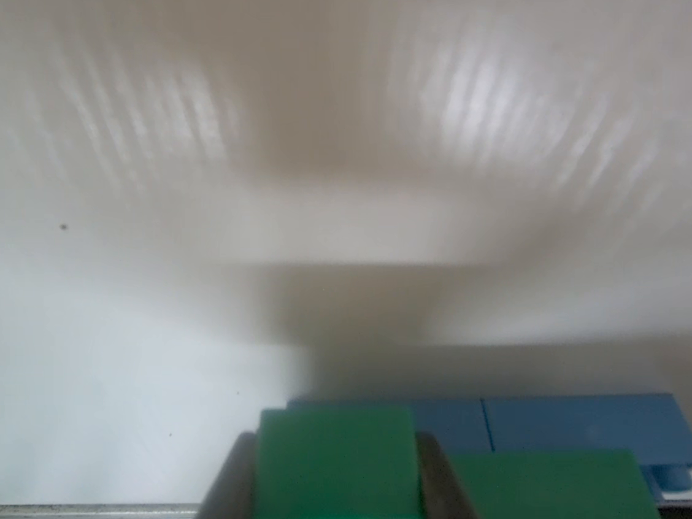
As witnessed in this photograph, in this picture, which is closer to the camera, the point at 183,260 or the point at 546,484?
the point at 183,260

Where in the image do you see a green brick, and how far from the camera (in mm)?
(336, 473), 76 mm

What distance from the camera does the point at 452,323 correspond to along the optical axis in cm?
9.9

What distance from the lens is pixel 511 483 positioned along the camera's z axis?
0.343 ft

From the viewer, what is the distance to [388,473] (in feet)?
0.250

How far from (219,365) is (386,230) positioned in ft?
0.215

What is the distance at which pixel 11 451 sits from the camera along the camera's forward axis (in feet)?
0.551

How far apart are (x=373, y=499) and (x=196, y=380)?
0.066 m

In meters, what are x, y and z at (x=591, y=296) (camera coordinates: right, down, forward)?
(0.053, 0.007, 0.091)

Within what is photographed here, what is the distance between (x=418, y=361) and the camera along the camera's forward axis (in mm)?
113

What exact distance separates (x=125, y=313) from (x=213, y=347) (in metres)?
0.023

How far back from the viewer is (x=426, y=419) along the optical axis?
0.416 ft

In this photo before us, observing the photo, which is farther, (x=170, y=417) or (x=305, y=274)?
(x=170, y=417)

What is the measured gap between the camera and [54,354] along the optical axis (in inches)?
4.05

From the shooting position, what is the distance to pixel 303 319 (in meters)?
0.095

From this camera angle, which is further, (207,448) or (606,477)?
(207,448)

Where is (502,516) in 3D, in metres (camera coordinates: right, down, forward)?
(0.036, 0.055, 0.101)

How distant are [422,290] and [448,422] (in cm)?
5.6
